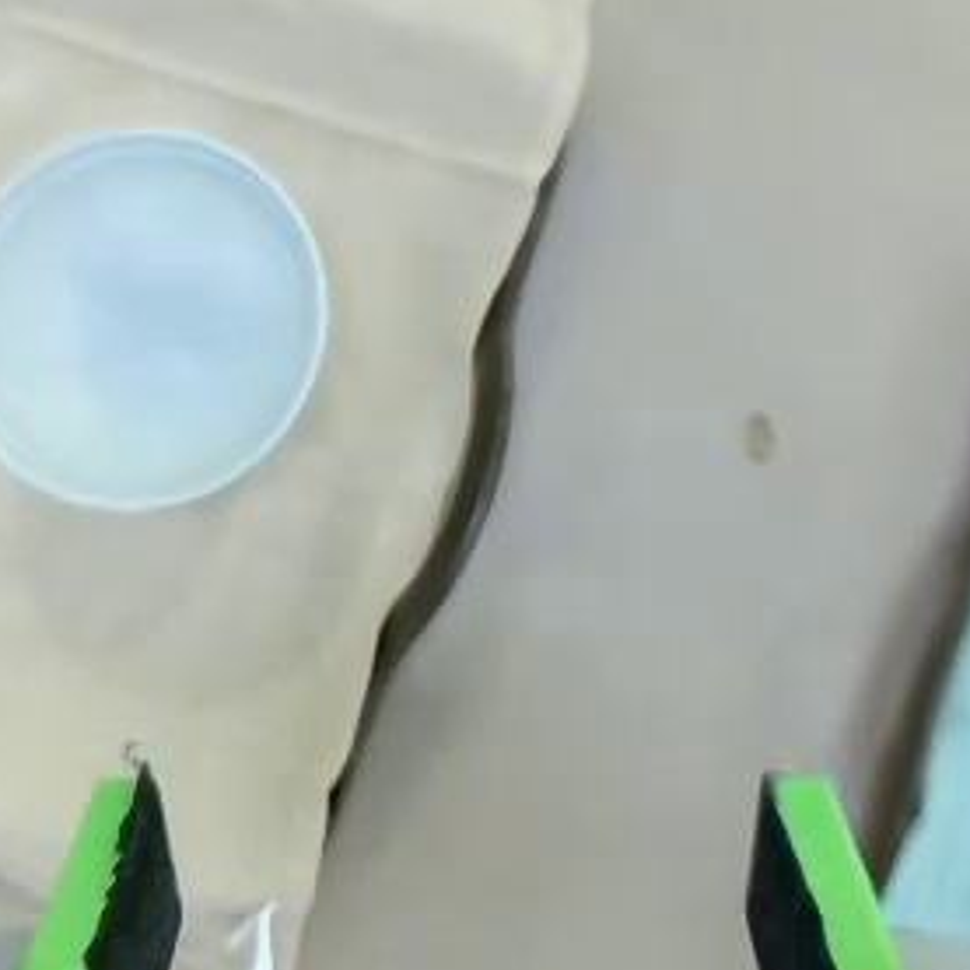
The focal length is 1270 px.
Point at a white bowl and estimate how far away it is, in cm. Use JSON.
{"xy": [138, 320], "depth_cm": 39.9}
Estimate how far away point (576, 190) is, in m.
0.42
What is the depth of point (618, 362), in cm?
41.9
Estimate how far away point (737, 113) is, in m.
0.42
